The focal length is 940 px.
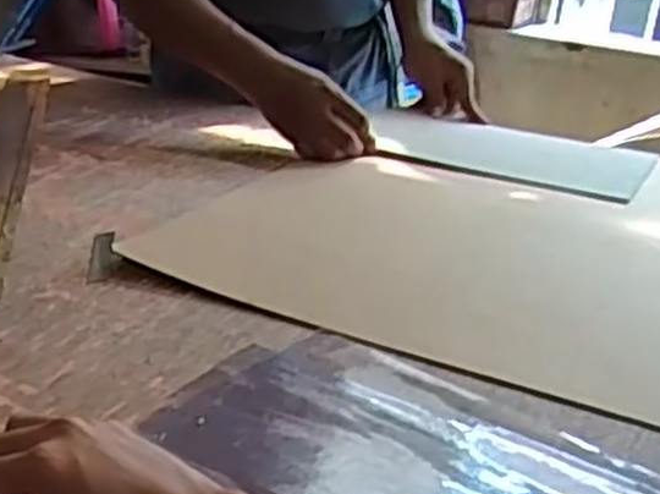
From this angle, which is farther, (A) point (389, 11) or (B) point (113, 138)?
(A) point (389, 11)

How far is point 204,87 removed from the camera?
50.76 inches

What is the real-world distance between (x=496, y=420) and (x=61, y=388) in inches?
10.98

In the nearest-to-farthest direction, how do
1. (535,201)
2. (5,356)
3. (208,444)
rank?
(208,444) → (5,356) → (535,201)

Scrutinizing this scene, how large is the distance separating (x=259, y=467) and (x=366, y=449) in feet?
0.212

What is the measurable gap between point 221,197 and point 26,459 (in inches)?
20.19

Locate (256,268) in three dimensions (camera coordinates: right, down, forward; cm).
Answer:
(-6.1, 1.8, 76.7)

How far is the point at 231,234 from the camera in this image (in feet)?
2.734

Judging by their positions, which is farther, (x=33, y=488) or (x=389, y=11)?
(x=389, y=11)

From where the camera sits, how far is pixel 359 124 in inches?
41.08

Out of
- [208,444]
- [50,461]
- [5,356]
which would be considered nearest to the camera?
[50,461]

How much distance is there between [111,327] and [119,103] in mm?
598

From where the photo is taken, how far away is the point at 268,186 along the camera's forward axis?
0.967 metres

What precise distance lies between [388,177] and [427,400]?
46.4cm

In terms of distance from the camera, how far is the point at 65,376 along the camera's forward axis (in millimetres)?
605

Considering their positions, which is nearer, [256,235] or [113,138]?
[256,235]

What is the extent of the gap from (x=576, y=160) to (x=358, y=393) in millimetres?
597

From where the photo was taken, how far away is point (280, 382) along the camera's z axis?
622 millimetres

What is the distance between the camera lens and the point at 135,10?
44.99 inches

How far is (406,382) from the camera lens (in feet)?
2.052

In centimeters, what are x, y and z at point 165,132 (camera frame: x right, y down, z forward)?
(-19.3, -13.3, 110.5)

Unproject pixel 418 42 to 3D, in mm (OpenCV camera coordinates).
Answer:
(117, -275, 1324)

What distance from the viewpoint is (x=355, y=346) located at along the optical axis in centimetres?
67.1
